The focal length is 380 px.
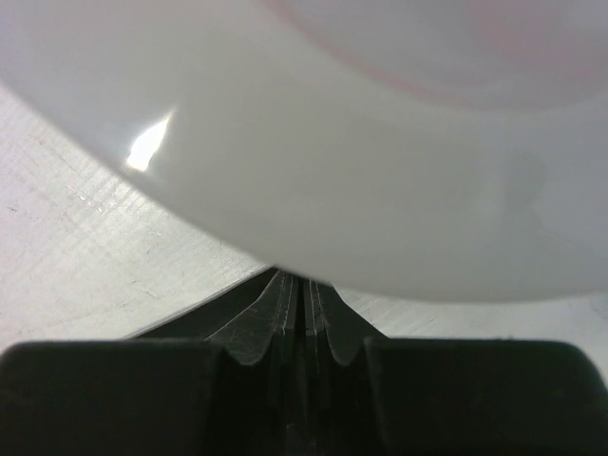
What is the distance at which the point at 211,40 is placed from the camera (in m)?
0.12

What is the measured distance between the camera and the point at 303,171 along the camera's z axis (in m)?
0.14

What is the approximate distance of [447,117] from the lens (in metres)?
0.14

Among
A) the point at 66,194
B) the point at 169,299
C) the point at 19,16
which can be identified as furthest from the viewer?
the point at 169,299

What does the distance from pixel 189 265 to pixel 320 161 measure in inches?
2.60

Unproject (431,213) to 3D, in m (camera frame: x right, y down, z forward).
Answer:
(0.052, -0.005, 0.150)

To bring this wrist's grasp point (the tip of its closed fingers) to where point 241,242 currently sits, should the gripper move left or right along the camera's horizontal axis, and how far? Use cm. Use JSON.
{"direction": "left", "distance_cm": 2.1}

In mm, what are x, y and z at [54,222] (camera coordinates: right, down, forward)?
(-94, -1, 140)

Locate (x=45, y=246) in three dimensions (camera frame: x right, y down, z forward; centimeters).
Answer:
(-10.0, 0.8, 14.4)

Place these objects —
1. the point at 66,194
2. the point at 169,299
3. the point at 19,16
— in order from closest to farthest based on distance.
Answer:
the point at 19,16, the point at 66,194, the point at 169,299

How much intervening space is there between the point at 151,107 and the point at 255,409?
11.0 cm

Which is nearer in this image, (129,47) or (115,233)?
(129,47)

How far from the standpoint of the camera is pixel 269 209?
5.69 inches

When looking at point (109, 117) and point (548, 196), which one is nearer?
point (109, 117)

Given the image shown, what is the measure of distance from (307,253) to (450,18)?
0.315 ft

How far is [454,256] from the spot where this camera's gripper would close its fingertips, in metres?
0.07

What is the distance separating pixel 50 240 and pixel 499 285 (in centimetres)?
18.6

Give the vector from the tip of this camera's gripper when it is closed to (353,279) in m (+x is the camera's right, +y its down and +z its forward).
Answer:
(0.025, 0.004, 0.008)

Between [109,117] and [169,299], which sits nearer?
[109,117]

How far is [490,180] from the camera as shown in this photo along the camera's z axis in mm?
145

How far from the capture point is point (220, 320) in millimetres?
162

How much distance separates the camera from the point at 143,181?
0.444 feet

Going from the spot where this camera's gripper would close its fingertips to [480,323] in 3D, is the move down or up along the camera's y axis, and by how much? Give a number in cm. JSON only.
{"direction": "down", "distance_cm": 2.4}

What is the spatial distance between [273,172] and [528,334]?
0.447ft

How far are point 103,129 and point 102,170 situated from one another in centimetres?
1.4

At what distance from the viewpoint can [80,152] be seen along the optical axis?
0.425 feet

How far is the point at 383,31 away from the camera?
12.0 centimetres
